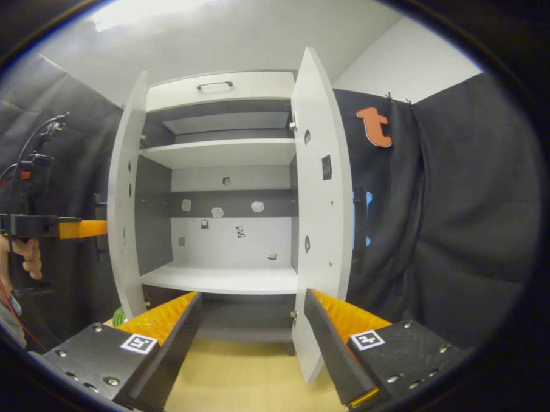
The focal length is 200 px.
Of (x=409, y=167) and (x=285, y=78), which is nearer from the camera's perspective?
(x=285, y=78)

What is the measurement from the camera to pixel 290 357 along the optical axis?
43.4cm

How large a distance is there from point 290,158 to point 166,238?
1.672 feet

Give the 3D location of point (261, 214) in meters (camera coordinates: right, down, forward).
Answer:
(-0.047, 0.032, 0.654)

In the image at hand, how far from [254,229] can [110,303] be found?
0.762m

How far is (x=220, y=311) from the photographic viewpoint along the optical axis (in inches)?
22.26

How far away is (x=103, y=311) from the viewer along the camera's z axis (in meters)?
0.457

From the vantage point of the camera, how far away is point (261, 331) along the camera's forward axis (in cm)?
46.2

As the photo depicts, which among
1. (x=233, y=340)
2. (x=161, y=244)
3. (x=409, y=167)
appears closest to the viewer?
(x=233, y=340)

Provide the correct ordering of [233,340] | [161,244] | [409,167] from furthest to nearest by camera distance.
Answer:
[409,167] → [161,244] → [233,340]

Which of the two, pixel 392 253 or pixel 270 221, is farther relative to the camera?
pixel 392 253

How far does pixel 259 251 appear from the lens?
0.649 m

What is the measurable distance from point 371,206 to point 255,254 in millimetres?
555

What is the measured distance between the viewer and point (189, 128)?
602 millimetres

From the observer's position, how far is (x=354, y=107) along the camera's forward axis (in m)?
0.820

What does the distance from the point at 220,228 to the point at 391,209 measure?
2.451 feet

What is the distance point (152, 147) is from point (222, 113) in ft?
0.802

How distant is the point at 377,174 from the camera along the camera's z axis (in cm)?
80.4

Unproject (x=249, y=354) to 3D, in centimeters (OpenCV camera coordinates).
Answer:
(-6.2, 53.3, 44.5)

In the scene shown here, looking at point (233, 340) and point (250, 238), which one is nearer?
point (233, 340)

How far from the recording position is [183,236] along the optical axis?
639mm

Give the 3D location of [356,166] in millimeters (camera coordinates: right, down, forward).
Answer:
(367, -200, 806)

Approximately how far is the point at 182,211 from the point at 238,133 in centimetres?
38.2
